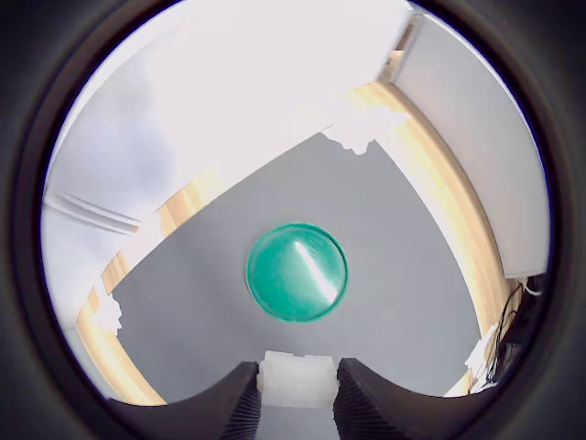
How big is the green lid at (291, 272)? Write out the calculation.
Physical size ≈ 8.6 cm
Edges: (246, 272), (347, 272)
Size in the image = 347 − 246 = 101 px
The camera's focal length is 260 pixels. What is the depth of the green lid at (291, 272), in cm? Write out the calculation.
Depth = focal length × physical size ÷ size in the image = 260 × 8.6 ÷ 101 = 22.1 cm
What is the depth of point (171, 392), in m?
0.189
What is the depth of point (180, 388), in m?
0.192
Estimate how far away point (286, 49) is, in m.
0.143
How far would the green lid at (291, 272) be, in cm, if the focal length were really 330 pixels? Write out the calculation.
Depth = focal length × physical size ÷ size in the image = 330 × 8.6 ÷ 101 = 28.1 cm
